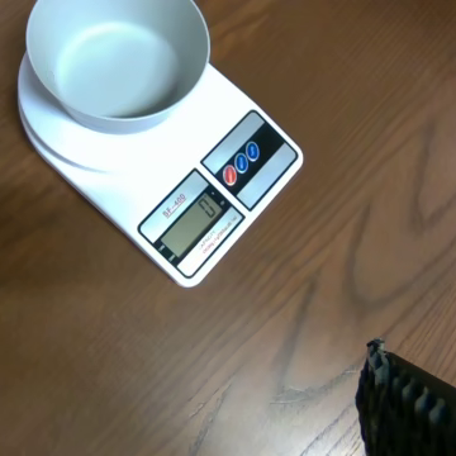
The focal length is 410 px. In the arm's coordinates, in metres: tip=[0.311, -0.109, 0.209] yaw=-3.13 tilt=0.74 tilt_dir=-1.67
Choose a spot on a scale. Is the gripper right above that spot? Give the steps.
Scale: at (183, 181)
Spot straight below the gripper: (138, 355)
Offset right in the picture ≈ 0.030 m
Offset up in the picture ≈ 0.128 m
Picture right, in the arm's axes = (cos(yaw), sin(yaw)) = (cos(-3.13), sin(-3.13)) = (-1.000, -0.012)
Picture up, in the arm's axes = (-sin(yaw), cos(yaw)) = (0.012, -1.000)
Move = offset right × picture right + offset up × picture up = 0.030 × (-1.000, -0.012) + 0.128 × (0.012, -1.000) = (-0.028, -0.128) m
Goal = tip + move = (0.311, -0.109) + (-0.028, -0.128) = (0.283, -0.237) m
Distance to move = √((-0.028)² + (-0.128)²) = 0.131 m
Lined up (within 0.02 m)? 0.131 ≥ 0.02, so no
